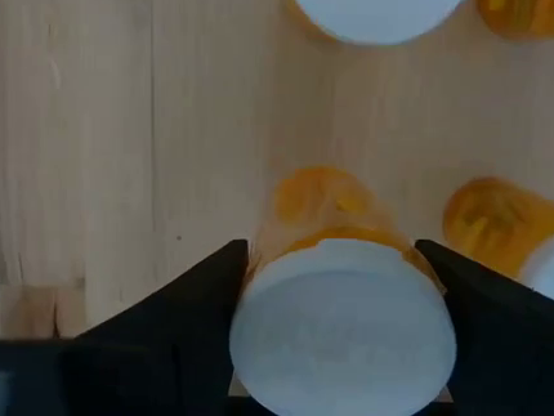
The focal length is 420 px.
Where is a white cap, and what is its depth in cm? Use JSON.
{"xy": [342, 338], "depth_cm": 7.9}
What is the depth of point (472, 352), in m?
0.077
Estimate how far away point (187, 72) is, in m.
0.161
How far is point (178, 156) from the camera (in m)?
0.170
